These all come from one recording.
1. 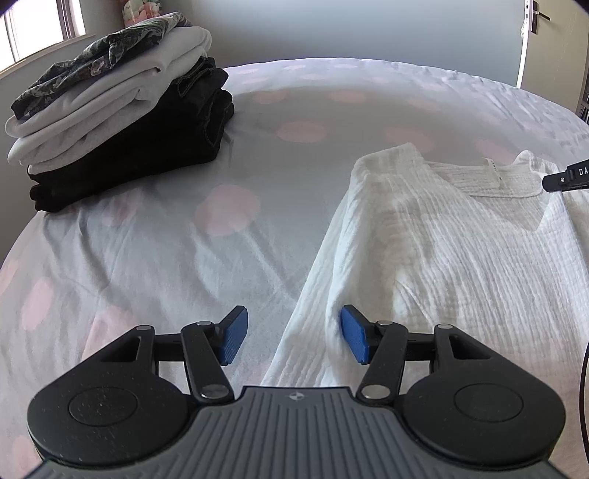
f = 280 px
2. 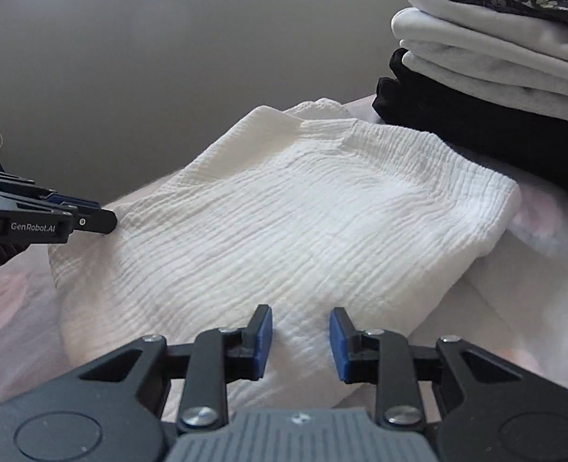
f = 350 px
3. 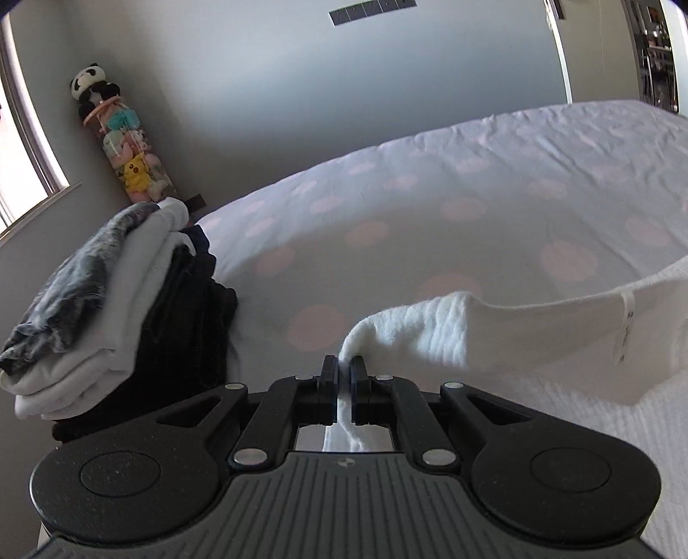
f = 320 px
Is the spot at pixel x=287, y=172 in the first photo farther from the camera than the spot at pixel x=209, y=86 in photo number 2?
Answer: No
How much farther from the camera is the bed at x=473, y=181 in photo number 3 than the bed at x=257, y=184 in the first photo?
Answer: 8.4 inches
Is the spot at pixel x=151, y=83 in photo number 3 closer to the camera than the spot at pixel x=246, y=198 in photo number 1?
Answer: No
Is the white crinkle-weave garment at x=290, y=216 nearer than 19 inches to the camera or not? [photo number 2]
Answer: Yes
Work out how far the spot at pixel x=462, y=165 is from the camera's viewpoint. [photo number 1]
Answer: 11.4 inches
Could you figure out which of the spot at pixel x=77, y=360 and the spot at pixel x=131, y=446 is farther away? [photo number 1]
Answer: The spot at pixel x=77, y=360
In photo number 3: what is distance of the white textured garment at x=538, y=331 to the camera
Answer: 7.3 inches
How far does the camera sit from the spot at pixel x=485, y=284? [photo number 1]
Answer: 7.0 inches
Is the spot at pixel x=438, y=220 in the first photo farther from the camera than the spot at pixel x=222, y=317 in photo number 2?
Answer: Yes
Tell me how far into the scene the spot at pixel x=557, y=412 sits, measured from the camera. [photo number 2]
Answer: 1.8 inches
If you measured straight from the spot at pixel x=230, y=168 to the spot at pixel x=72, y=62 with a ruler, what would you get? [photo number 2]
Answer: 34.6 inches
